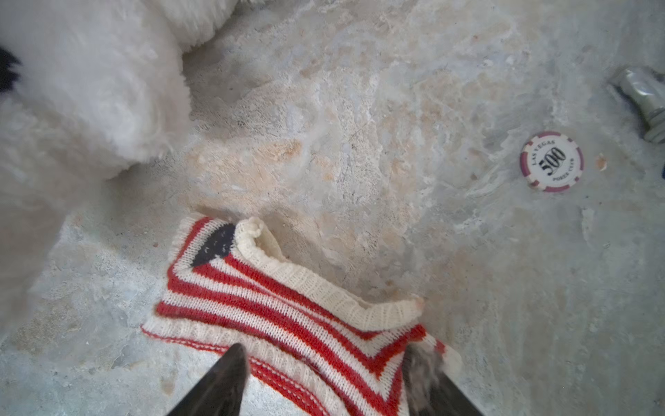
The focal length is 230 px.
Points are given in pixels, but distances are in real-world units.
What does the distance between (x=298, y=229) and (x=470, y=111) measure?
0.152 m

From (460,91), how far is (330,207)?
0.128m

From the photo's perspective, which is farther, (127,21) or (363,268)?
(363,268)

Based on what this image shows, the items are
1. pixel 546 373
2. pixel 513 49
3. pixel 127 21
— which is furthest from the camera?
pixel 513 49

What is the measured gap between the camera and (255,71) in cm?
18.7

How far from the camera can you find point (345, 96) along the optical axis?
0.180 meters

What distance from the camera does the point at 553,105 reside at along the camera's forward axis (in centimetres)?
17.0

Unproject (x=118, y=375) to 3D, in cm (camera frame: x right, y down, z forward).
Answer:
(-14.8, 10.3, 17.1)

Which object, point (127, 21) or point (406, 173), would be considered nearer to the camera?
point (127, 21)

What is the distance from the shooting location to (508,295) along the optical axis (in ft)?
0.525

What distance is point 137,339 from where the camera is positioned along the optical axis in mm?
173

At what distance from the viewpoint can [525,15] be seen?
178 millimetres

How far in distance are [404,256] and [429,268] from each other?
0.019 m

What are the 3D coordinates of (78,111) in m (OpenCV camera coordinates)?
(-0.113, -0.050, 0.110)

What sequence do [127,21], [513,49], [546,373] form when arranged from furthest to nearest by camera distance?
[513,49], [546,373], [127,21]

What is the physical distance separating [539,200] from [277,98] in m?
0.204

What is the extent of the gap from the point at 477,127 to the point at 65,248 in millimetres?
326

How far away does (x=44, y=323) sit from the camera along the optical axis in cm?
17.8

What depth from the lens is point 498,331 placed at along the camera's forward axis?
0.519 ft

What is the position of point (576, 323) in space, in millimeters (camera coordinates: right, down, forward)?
(171, 62, 156)

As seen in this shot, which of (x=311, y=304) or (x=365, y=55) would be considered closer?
(x=311, y=304)

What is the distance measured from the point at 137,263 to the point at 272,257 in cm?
11.5

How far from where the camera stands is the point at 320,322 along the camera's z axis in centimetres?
15.6
